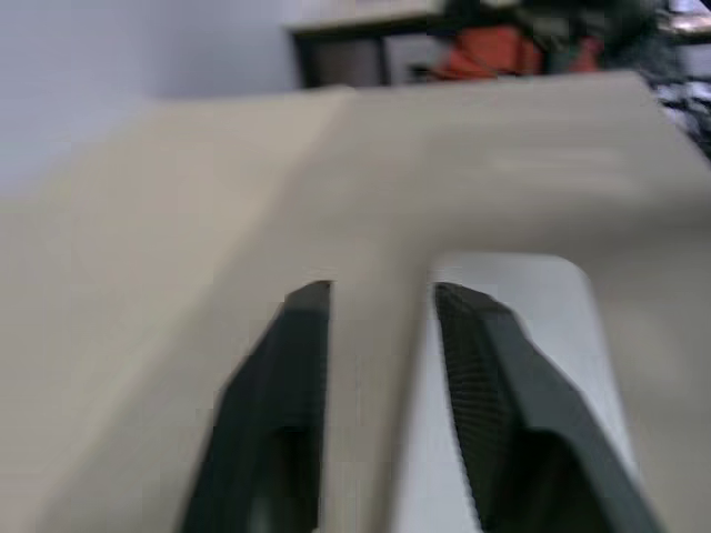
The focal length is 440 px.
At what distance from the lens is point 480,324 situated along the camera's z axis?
0.072 metres

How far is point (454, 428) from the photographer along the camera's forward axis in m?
0.083

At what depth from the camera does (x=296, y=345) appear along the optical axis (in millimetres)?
68

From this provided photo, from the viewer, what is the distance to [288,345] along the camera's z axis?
6.8 centimetres

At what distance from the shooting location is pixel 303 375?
6.4 cm

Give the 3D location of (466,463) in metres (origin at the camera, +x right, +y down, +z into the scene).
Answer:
(0.019, 0.034, 0.075)

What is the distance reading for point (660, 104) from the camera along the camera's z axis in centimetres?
53.3

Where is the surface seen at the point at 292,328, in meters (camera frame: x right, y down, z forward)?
(-0.010, 0.010, 0.072)

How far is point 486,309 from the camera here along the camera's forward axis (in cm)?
7.7

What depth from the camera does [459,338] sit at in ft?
0.259

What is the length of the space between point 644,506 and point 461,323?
0.118 feet

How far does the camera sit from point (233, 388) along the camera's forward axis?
0.210ft

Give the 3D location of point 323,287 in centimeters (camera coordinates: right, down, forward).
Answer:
(-0.6, 0.4, 8.7)
